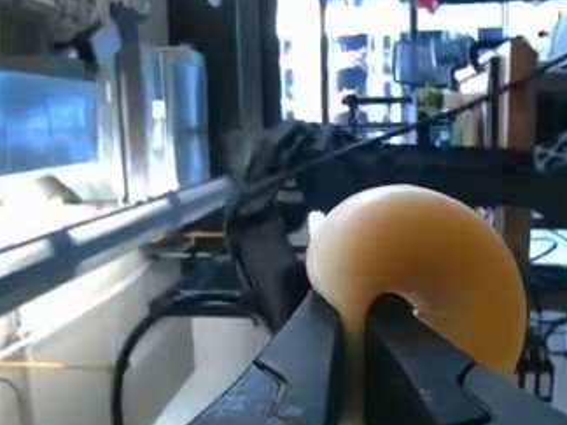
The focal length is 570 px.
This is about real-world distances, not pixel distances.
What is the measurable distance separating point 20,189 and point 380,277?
3.332 metres

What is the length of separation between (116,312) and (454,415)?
4.031 m

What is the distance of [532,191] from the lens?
1.521 feet

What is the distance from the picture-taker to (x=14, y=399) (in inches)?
119.71

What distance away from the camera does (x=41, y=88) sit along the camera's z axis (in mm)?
2437

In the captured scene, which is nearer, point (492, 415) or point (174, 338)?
point (492, 415)

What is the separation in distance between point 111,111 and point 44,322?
1281 mm

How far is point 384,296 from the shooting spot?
0.100 meters

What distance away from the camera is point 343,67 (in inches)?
168.80

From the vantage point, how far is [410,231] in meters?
0.105

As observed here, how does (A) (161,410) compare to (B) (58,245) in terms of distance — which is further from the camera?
(A) (161,410)

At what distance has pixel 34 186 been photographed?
10.612ft

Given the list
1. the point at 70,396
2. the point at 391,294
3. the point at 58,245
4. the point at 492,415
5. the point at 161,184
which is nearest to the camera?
the point at 492,415

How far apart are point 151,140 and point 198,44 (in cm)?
120.2

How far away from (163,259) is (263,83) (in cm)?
160.6

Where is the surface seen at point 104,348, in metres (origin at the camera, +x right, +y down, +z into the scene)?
(-1.158, 0.885, 3.702)

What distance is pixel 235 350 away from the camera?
451.3cm

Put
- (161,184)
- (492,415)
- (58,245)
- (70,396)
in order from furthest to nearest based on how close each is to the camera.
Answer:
(161,184)
(70,396)
(58,245)
(492,415)

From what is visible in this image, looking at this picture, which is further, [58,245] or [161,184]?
[161,184]

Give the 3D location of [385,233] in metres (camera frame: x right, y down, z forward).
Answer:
(0.019, 0.004, 0.104)

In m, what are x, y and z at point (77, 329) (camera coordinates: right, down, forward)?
(-1.242, 0.712, 3.468)

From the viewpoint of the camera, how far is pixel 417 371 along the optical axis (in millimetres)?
71

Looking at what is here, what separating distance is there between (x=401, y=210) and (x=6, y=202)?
3230 millimetres
